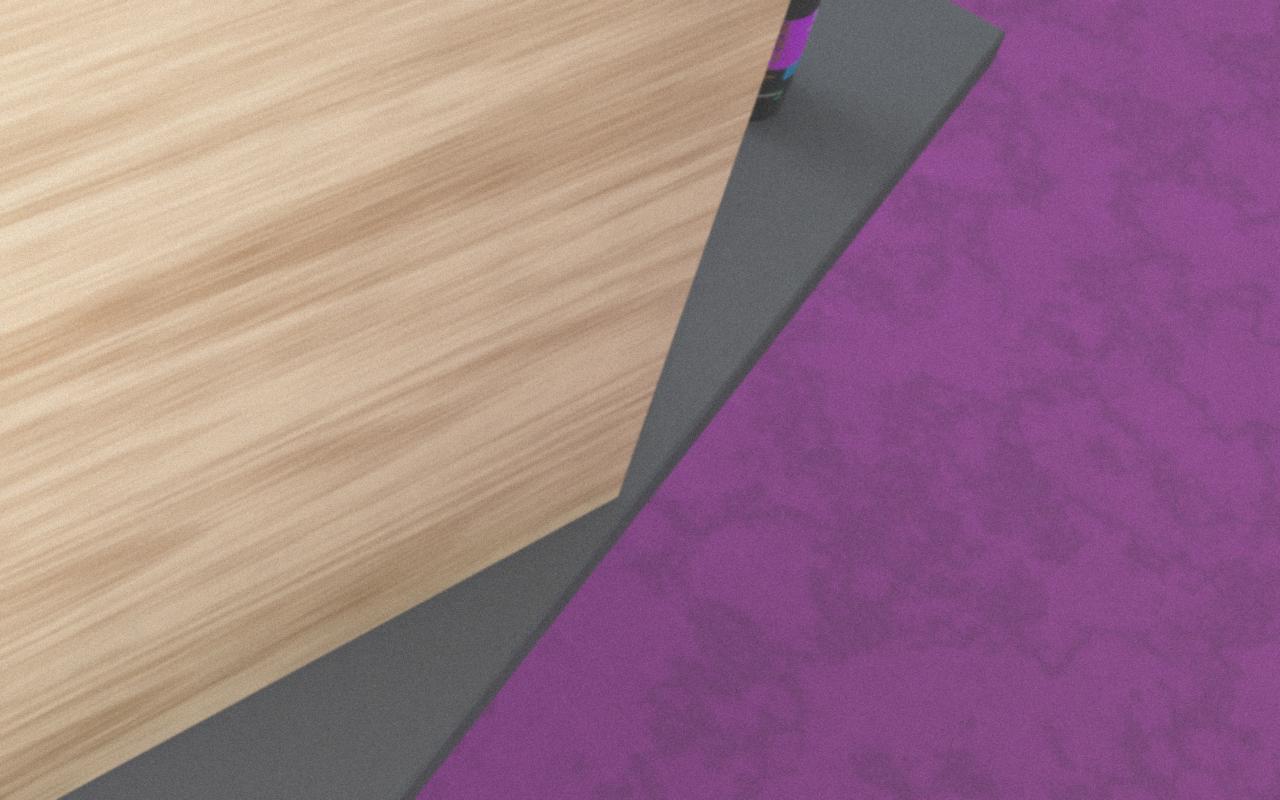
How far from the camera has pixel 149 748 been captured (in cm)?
83.2

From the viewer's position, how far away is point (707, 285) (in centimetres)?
104.9

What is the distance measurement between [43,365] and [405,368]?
16.6cm

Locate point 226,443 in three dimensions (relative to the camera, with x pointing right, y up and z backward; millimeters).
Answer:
(-140, -15, -693)

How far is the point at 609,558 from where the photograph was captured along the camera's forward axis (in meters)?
1.696

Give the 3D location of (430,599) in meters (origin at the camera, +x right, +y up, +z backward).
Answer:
(-0.092, -0.088, -0.903)

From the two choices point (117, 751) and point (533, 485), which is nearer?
point (117, 751)

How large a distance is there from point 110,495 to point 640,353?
10.17 inches

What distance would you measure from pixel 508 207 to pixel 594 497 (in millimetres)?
267

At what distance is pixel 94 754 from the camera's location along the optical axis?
2.635 feet

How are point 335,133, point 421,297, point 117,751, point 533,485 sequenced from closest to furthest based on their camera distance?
point 335,133 < point 421,297 < point 117,751 < point 533,485

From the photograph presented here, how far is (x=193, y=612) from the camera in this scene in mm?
768

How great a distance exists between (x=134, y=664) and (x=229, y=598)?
4.2 centimetres

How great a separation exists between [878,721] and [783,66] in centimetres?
71.6

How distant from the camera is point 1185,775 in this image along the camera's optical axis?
5.522ft

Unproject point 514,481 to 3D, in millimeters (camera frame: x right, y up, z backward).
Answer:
(-53, -35, -868)

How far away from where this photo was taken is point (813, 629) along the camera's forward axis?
1695mm

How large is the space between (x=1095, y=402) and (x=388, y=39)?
4.670 ft

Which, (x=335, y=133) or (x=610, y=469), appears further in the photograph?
(x=610, y=469)

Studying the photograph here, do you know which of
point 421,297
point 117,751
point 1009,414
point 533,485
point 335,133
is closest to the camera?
point 335,133

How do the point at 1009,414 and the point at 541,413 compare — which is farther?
the point at 1009,414

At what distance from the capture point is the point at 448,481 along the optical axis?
0.827 meters

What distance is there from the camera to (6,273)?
55.3cm
